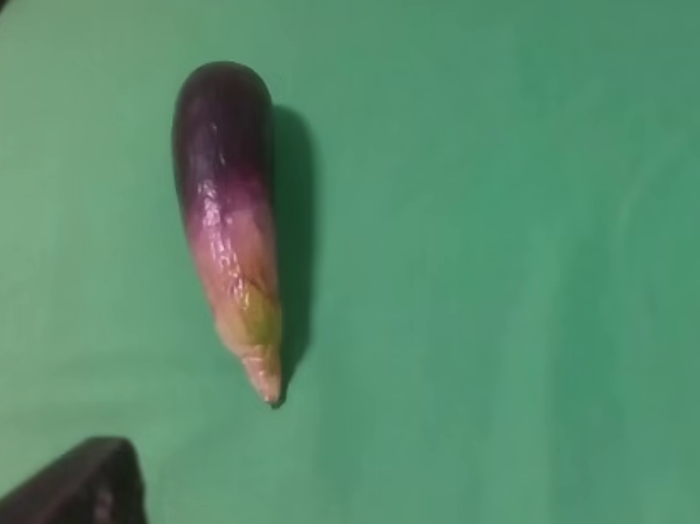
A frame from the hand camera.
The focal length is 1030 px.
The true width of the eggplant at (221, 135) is 3.5 cm.
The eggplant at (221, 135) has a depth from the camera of 44.5 cm.
